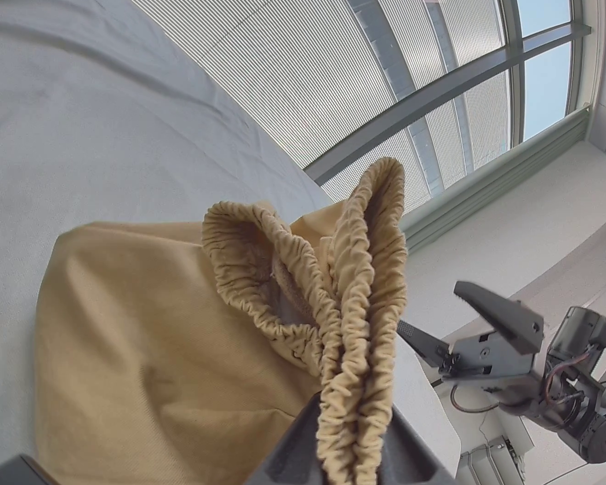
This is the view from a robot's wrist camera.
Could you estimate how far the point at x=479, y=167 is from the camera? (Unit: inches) 62.3 inches.
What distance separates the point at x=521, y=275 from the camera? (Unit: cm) 138.6 centimeters.
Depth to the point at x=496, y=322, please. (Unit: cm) 11.6 centimeters.
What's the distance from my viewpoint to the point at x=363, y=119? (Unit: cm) 127.2 centimeters.
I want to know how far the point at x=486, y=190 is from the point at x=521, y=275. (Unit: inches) 30.0 inches.
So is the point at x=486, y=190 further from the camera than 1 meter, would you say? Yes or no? Yes.
